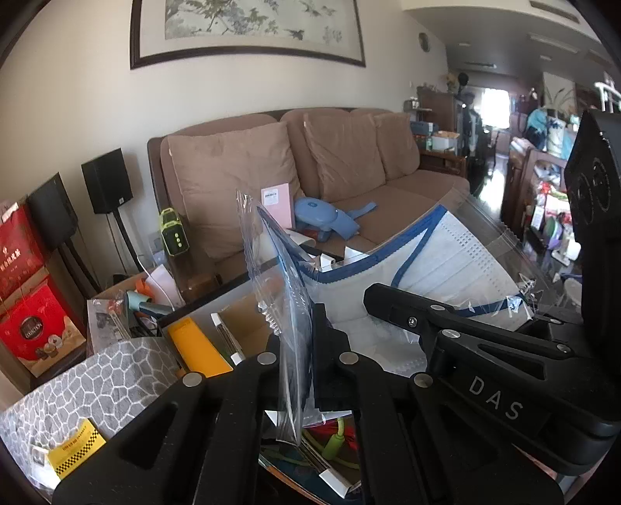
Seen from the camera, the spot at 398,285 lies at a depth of 139 millimeters.
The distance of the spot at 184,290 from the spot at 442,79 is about 4005 millimeters.
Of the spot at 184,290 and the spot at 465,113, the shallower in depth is the spot at 184,290.
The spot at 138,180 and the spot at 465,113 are 3618 millimeters apart.
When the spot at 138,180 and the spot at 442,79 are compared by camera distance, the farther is the spot at 442,79.
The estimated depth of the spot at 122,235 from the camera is 795 millimeters.
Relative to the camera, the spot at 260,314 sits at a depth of 322 millimeters.
